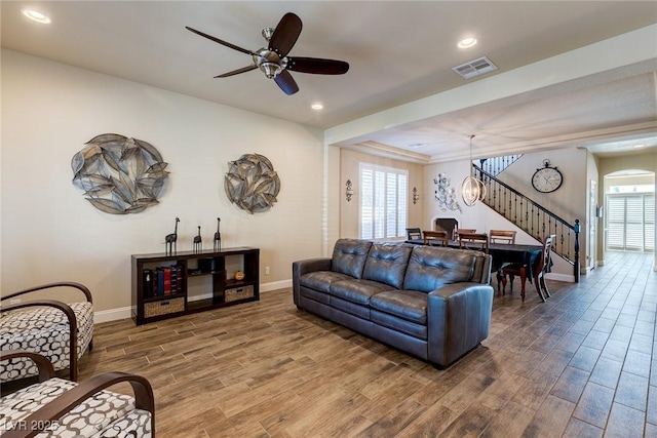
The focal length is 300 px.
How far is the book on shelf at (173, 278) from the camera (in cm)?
392.0
